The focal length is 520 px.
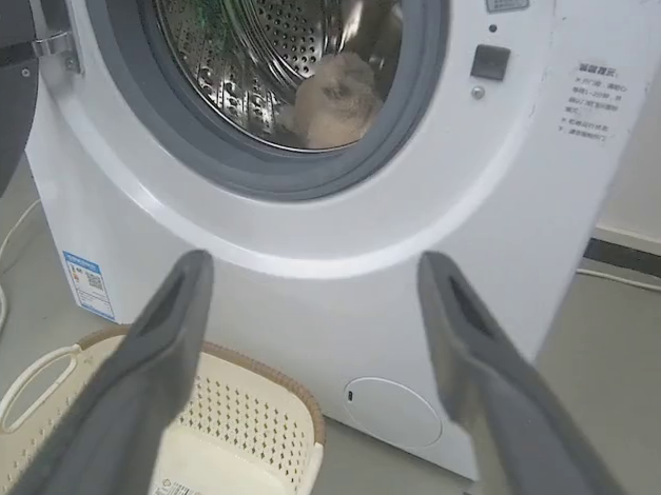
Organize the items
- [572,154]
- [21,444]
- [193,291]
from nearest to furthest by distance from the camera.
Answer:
[193,291] → [572,154] → [21,444]

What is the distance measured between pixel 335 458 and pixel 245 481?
0.113 metres

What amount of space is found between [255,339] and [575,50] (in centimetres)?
44.9

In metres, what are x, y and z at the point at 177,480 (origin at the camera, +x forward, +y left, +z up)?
(0.599, 0.181, -0.276)

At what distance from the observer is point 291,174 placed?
1.593 ft

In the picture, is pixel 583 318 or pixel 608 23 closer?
pixel 608 23

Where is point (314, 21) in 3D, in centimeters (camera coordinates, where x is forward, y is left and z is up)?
(78.7, 2.6, 35.0)

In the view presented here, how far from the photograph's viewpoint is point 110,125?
0.549 m

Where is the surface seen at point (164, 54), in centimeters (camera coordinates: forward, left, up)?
(54.3, 18.0, 21.0)

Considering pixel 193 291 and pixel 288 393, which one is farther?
pixel 288 393

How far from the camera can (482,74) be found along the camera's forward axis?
0.365 meters

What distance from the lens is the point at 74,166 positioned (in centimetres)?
58.4

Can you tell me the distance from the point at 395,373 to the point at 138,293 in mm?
354

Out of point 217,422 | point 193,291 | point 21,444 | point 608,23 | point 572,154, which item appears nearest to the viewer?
point 193,291

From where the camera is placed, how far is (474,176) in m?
0.409

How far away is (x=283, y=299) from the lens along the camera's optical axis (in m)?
0.558

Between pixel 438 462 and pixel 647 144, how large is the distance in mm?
608

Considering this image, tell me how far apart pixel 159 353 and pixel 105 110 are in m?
0.532

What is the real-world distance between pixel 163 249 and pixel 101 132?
0.149 meters

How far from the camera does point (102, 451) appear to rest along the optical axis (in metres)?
0.066

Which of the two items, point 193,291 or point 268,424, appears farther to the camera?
point 268,424

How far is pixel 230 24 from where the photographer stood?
80.2cm

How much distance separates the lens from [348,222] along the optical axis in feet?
1.596
